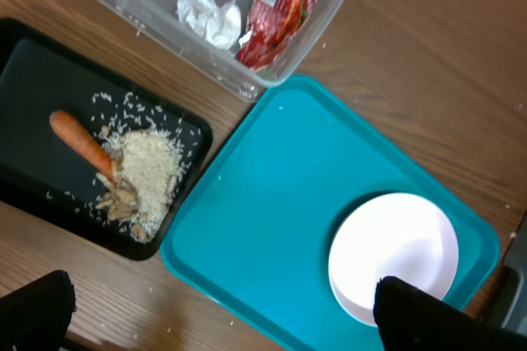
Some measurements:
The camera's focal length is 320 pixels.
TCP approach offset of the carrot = 27.2 cm.
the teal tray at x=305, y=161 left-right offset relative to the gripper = Right 10.5 cm.
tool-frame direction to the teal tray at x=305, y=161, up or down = Down.
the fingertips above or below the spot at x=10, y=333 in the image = Above.
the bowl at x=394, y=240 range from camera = 43.5 cm.
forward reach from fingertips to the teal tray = 31.1 cm.
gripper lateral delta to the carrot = Left 17.6 cm.
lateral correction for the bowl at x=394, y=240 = Right.
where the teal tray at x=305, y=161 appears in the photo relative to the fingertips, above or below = Above.
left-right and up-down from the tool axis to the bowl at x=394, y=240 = Right 23.3 cm / down 19.8 cm.
